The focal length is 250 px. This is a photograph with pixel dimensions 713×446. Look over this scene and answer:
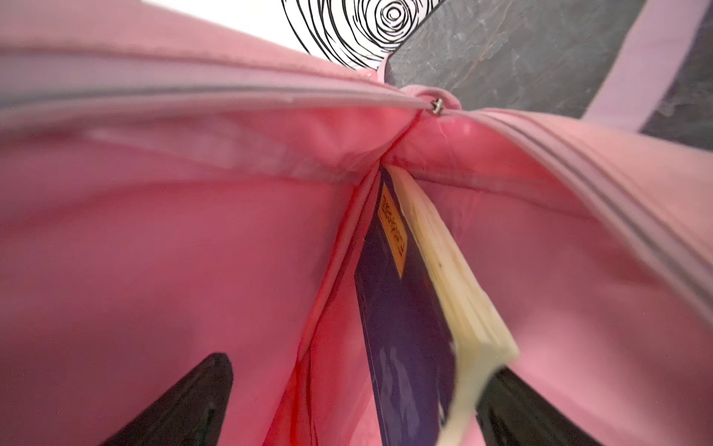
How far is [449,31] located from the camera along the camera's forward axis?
0.29 m

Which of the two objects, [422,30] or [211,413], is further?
[422,30]

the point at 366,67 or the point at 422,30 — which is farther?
the point at 366,67

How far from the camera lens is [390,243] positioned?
128 millimetres

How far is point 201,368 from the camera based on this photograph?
82 millimetres

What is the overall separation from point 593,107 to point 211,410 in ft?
0.81

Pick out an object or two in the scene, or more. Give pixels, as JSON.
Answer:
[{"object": "dark blue book", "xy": [401, 308]}]

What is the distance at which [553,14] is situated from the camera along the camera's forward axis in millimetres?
191

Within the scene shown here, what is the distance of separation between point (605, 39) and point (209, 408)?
27.9 centimetres

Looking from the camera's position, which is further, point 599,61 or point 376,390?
point 599,61

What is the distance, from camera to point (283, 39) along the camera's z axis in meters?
0.45

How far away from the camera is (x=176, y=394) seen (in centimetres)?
7.1

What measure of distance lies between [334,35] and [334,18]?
0.087 feet

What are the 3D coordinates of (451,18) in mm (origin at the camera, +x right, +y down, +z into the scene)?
(120, -222, 290)

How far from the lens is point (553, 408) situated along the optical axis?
2.52 inches

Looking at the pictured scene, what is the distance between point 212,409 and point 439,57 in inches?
13.96

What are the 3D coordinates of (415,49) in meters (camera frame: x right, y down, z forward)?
(0.092, -0.219, 0.339)

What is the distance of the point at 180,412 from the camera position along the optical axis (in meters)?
0.07
